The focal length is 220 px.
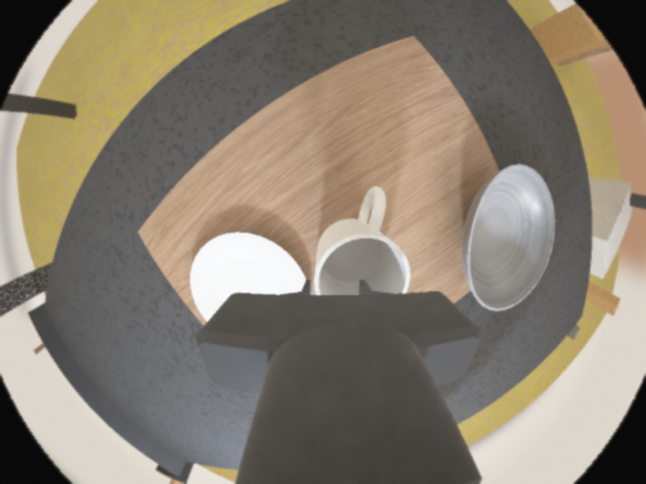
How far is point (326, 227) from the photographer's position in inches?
9.36

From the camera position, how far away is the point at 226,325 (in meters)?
0.09

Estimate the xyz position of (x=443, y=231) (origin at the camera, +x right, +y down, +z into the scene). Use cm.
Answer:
(14.8, -1.3, 23.9)

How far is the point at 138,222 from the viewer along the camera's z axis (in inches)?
9.24

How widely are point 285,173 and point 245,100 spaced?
0.345 ft

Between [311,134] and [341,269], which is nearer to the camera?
[311,134]

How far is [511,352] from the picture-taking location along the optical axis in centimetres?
30.0

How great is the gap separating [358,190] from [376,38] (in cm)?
20.9

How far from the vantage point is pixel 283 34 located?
180mm

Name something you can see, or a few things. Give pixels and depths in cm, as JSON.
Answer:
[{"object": "mug", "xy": [360, 253], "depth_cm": 24.1}, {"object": "plate", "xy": [241, 270], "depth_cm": 24.5}, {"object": "bowl", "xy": [507, 237], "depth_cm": 23.6}]

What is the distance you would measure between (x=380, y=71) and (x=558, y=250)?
0.46 meters

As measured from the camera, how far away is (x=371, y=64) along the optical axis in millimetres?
192

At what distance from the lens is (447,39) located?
173mm

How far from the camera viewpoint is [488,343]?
0.29 metres

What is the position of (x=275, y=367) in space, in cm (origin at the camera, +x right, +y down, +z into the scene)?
(-1.6, 4.3, 6.4)

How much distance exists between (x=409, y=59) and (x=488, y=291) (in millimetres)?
321

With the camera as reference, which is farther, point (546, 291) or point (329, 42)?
point (546, 291)
